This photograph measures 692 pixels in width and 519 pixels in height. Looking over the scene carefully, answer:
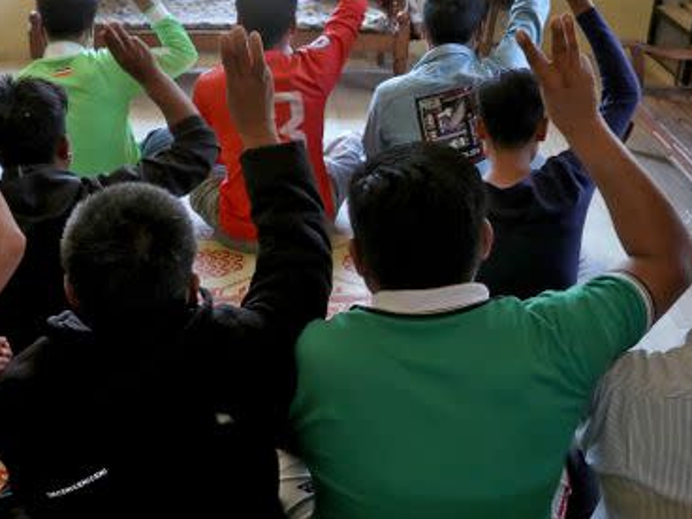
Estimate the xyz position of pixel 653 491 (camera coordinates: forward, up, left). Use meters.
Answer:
(1.29, -0.29, -0.39)

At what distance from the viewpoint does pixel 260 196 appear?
148 cm

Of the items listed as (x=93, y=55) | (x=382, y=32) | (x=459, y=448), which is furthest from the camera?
(x=382, y=32)

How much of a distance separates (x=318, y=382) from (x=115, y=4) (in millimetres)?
4107

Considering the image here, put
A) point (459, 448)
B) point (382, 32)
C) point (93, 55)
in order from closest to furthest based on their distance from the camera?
point (459, 448) < point (93, 55) < point (382, 32)

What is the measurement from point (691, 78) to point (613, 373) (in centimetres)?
417

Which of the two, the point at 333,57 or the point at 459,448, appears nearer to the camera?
the point at 459,448

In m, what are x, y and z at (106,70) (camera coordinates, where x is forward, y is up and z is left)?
(2.84, 0.54, 0.68)

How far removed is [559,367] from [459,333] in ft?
0.42

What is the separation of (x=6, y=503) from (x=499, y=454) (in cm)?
91

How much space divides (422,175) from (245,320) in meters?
0.30

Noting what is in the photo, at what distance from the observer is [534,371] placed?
3.99 ft

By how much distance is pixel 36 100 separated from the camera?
203 centimetres

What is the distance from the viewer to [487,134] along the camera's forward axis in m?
2.28

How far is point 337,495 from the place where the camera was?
1.29 metres

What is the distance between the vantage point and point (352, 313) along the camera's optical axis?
1.27 m

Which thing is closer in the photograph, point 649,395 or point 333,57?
point 649,395

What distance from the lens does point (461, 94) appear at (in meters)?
2.89

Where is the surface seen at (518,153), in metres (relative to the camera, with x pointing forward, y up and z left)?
(2.28, 0.24, -0.38)

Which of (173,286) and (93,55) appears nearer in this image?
(173,286)

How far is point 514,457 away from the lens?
1.23m

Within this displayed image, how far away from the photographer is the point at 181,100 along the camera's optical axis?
7.18 feet

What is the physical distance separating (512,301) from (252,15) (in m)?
2.03
